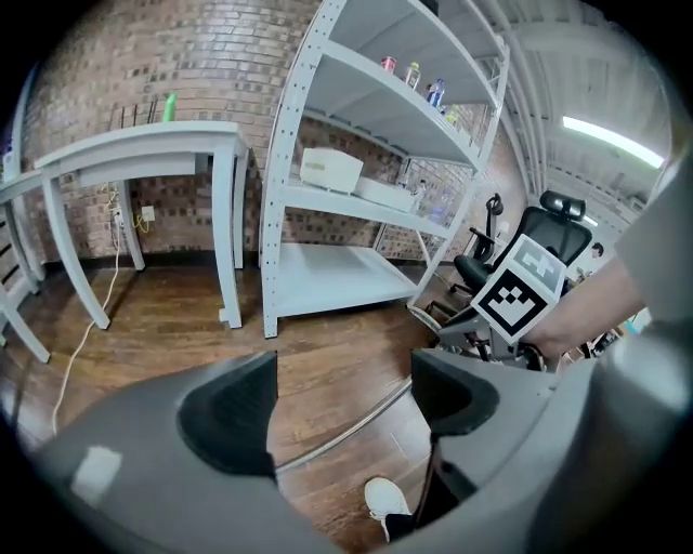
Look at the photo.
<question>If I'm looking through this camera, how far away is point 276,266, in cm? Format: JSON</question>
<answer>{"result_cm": 49.6}</answer>
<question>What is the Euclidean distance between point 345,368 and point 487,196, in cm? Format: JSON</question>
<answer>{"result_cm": 307.7}</answer>
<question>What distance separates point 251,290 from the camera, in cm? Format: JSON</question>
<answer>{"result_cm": 86.8}</answer>
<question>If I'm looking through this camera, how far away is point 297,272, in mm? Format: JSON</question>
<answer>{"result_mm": 830}</answer>
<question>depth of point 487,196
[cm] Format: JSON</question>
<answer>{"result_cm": 198.1}</answer>
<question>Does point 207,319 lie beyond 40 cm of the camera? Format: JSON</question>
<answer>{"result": true}</answer>
